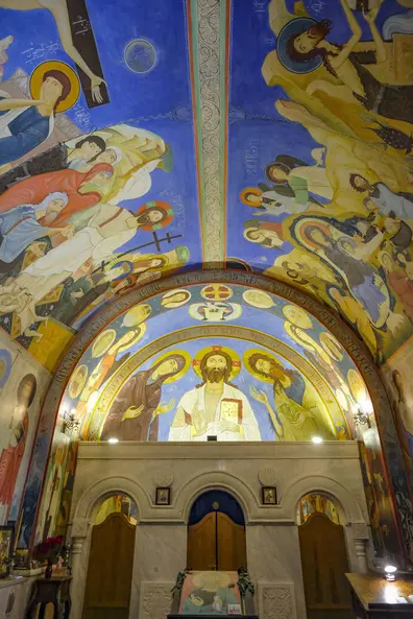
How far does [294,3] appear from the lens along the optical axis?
17.5 feet

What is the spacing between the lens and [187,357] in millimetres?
15393

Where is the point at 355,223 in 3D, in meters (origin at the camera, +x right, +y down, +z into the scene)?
(3.12, -1.79, 8.47)

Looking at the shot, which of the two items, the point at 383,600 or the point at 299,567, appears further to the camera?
the point at 299,567

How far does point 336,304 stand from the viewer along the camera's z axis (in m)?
11.3

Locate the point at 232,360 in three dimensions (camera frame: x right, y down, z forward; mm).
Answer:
(989, 1977, 15612)

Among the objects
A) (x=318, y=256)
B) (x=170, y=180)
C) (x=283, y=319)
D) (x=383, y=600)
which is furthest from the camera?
(x=283, y=319)

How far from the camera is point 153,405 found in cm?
1536

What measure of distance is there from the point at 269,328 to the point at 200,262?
150 inches

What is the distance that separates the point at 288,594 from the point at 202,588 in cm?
489

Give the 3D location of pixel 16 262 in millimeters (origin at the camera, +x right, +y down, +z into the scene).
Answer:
(-3802, -937, 8062)

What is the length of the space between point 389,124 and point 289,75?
171 centimetres

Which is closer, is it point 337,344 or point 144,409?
point 337,344

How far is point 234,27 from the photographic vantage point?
5721 millimetres

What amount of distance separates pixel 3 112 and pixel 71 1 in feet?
5.70

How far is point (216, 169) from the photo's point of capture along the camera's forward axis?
828cm

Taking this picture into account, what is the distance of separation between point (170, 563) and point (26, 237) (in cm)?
905

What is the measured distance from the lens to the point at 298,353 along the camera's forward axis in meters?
14.1

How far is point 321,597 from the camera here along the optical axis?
10721 millimetres

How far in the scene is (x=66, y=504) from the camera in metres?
11.3

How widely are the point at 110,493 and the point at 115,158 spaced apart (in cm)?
929

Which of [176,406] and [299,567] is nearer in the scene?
[299,567]

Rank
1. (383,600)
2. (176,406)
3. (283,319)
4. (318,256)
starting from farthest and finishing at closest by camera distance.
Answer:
(176,406) > (283,319) > (318,256) > (383,600)
